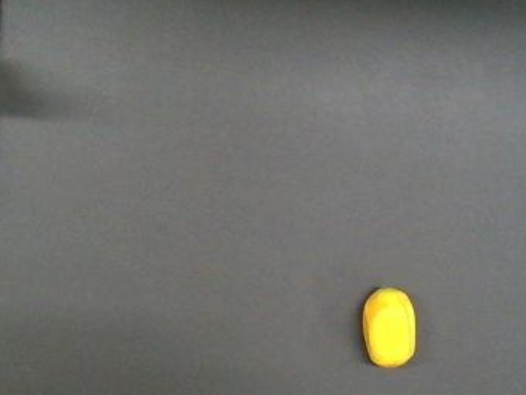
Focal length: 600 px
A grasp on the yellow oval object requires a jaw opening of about 4.9 cm.
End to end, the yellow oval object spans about 7.7 cm.
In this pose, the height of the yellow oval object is 4.0 cm.
